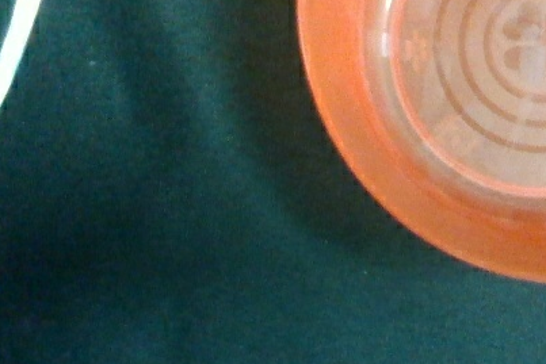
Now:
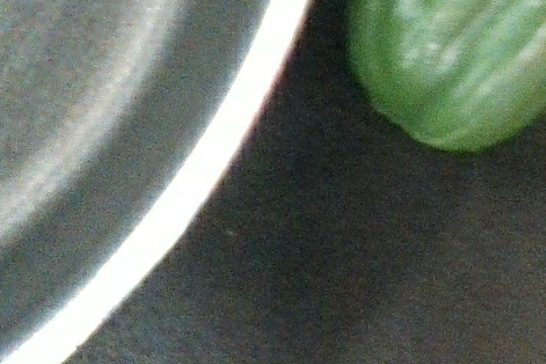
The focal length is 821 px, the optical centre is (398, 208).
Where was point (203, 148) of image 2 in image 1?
out of view
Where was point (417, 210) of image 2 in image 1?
[206, 8]
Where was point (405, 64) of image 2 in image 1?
out of view
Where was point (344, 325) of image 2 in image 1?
[185, 98]
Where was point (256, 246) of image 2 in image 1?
[111, 66]
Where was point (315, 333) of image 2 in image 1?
[168, 109]
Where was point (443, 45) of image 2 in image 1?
out of view
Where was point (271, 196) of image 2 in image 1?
[109, 30]
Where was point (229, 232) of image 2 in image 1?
[91, 62]
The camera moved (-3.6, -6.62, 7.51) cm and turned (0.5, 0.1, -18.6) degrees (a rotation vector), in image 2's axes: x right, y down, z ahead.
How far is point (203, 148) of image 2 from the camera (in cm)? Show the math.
Same point in image 1: out of view, so can't triangulate
Estimated depth ≈ 11.1 cm
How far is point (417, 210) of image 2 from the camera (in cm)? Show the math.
Same point in image 1: (206, 8)
Lens distortion: small
Corrected for the turn = (206, 8) rotated by (-0.5, -0.1, 18.6) degrees = (278, -35)
Shift in y = -35 - 210 = -245 px
Pixels from centre = -35 - 208 = -243 px
Depth = (focal length * move down - pixels from centre * move ahead) / shift = (821 * (-6.62) - (-243) * 7.51) / (-245) = (-5435.02 - (-1824.93)) / (-245) = -3610.09 / (-245) = 14.7 cm
